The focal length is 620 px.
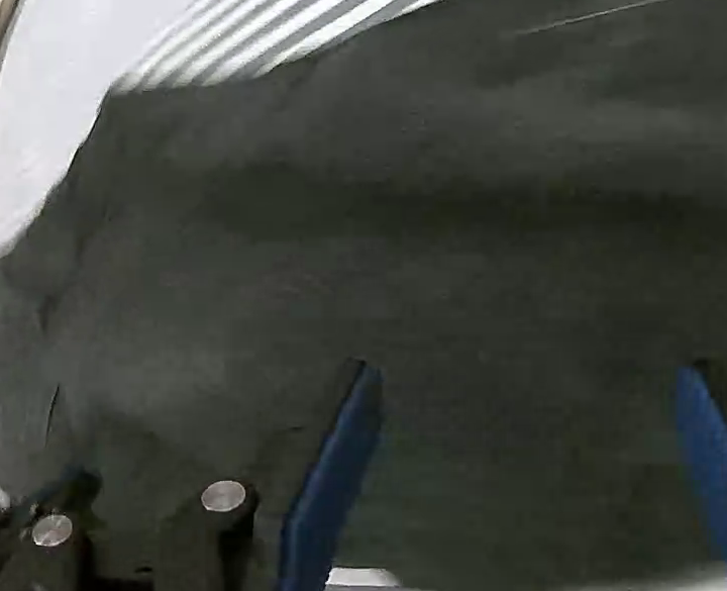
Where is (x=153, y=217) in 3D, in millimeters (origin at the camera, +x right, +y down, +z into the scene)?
(-110, -36, 308)

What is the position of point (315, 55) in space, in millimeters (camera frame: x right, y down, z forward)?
(-24, -101, 253)

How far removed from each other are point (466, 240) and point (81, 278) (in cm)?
27.0

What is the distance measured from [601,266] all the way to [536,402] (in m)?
0.039

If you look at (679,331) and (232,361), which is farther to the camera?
(232,361)

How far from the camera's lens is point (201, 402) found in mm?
252

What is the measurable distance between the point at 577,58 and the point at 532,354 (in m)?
0.093

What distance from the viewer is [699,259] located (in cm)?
13.7

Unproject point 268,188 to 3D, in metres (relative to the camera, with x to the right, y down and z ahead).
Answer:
(-0.040, -0.042, 0.248)

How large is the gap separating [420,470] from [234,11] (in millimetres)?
258

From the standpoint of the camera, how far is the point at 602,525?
0.464 feet

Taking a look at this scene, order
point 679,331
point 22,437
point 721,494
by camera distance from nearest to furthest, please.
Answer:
point 721,494 < point 679,331 < point 22,437

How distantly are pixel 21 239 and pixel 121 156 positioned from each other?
0.165 metres

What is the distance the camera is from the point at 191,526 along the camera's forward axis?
0.079 meters

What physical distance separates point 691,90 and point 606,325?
71mm

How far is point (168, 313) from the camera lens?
0.282 m

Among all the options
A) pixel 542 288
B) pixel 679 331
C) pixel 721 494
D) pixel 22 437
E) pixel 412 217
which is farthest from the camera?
pixel 22 437

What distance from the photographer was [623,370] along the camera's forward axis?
5.57 inches

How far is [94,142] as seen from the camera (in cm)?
38.5

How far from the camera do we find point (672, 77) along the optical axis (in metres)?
0.151

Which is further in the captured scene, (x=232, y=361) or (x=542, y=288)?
(x=232, y=361)

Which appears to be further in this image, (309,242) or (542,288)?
(309,242)

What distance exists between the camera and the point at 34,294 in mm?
407
